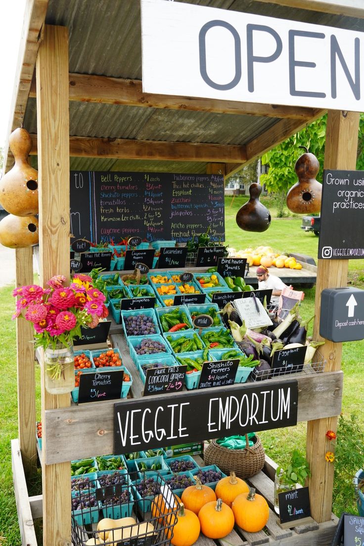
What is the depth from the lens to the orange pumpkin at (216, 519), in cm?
286.5
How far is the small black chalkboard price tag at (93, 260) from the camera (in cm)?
390.6
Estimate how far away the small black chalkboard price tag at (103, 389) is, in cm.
249.0
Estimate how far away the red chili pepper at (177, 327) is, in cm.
329.9
